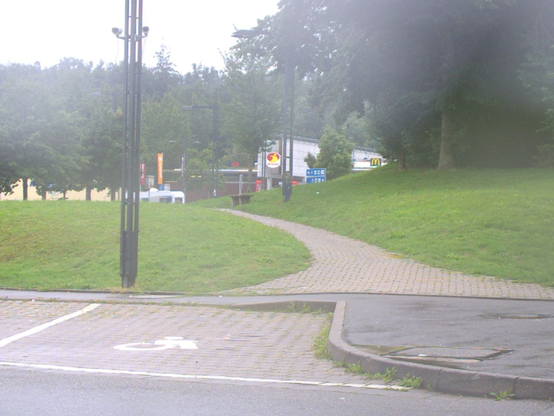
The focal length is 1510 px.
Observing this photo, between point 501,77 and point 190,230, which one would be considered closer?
point 190,230

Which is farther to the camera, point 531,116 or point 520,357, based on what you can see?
point 531,116

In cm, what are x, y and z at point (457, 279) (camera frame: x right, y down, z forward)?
(268, 106, 2248)

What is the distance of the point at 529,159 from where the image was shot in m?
49.3

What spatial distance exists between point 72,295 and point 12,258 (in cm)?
590

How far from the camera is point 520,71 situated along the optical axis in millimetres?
46665

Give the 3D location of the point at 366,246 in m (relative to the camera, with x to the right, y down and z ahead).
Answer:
(1.76, 0.75, 29.50)

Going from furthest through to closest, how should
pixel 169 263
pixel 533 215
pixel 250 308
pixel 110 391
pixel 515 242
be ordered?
pixel 533 215 → pixel 515 242 → pixel 169 263 → pixel 250 308 → pixel 110 391

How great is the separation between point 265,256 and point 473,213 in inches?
282

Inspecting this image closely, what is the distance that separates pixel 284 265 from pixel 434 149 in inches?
1042

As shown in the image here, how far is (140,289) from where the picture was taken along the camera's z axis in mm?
22925

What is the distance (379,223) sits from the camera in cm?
3463

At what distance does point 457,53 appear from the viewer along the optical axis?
152ft

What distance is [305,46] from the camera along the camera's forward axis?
44.6m

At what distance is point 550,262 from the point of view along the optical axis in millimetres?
26266

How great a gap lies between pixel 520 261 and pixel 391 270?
2956 millimetres

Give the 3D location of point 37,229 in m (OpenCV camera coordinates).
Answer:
(-4.64, 0.41, 29.14)

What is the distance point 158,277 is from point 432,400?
13.1 meters

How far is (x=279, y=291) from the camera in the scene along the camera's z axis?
72.3 ft

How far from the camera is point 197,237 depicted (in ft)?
89.0

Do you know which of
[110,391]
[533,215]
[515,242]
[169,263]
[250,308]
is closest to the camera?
[110,391]

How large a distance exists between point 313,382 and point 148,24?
11.6m

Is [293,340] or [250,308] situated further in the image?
[250,308]
